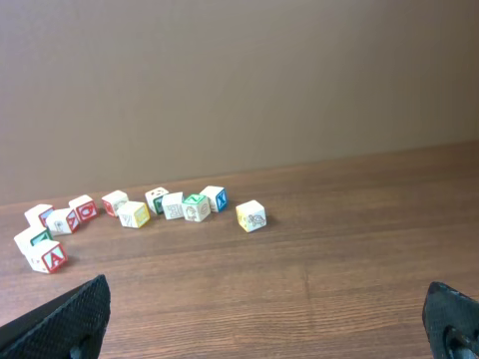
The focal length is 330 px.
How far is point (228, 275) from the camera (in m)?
0.377
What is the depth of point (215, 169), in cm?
63.6
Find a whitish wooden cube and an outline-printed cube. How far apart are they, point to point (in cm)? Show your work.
Whitish wooden cube: at (251, 213), depth ≈ 44.5 cm
Outline-printed cube: at (196, 207), depth ≈ 48.2 cm
Offset across the image ≈ 8.5 cm
Depth offset = 48.2 − 44.5 = 3.7 cm
Total distance = √(offset across the image² + depth offset²) = √(8.5² + 3.7²) = 9.3 cm
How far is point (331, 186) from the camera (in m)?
0.540
